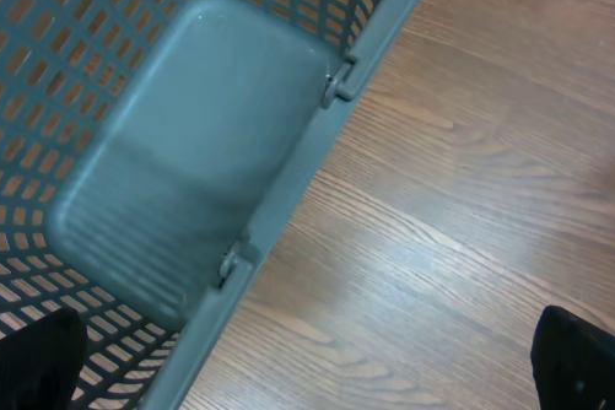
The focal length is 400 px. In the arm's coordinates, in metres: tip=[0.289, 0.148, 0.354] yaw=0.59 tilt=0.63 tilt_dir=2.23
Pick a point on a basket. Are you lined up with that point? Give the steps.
Basket: pixel (130, 97)
Where the gripper would land if it went straight down: (312, 275)
Error right in the image: about -0.216 m
Error up in the image: about 0.202 m
Image right, in the arm's axes = (cos(yaw), sin(yaw)) = (cos(0.59), sin(0.59)) = (0.831, 0.556)
Image up, in the arm's axes = (-sin(yaw), cos(yaw)) = (-0.556, 0.831)
Move = error right * image right + error up * image up = -0.216 * (0.831, 0.556) + 0.202 * (-0.556, 0.831) = (-0.292, 0.048) m
Target = tip + move = (0.289, 0.148) + (-0.292, 0.048) = (-0.003, 0.196) m
Length of the move = sqrt((-0.292)^2 + 0.048^2) = 0.296 m
Lined up (within 0.02 m)? 0.296 >= 0.02, so no
